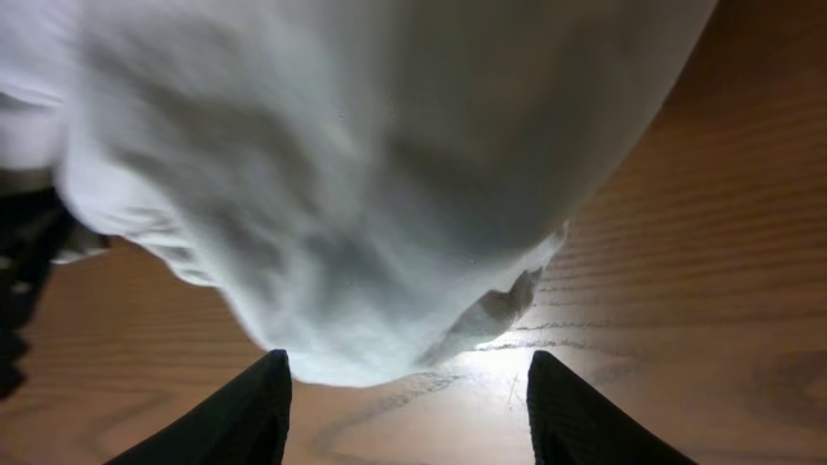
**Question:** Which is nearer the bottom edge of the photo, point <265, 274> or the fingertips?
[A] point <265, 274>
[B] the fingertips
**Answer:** B

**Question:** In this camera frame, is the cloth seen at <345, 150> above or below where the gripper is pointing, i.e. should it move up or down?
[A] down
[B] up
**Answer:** B

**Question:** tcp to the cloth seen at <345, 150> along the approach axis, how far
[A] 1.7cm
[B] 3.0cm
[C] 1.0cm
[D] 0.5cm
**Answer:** B

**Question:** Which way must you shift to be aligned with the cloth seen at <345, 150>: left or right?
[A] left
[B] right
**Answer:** A

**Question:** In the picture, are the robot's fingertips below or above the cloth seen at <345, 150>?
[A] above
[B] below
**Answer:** B

